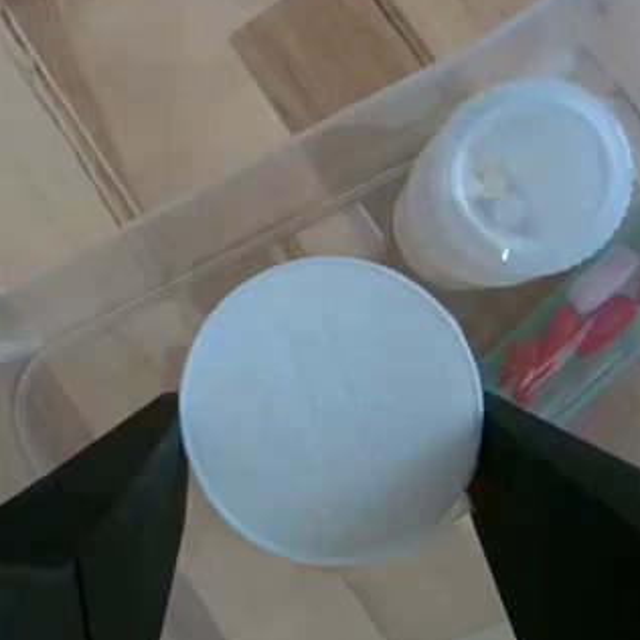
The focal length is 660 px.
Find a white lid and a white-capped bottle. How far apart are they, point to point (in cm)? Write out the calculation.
White lid: pixel (519, 183), depth ≈ 10.1 cm
White-capped bottle: pixel (333, 434), depth ≈ 9.3 cm
Gap in the image plane ≈ 4.7 cm
Depth gap = 10.1 - 9.3 = 0.8 cm
Straight-line distance = √(gap in the image plane² + depth gap²) = √(4.7² + 0.8²) = 4.8 cm
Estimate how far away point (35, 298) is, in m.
0.175
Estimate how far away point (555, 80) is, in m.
0.162
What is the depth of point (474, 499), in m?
0.096
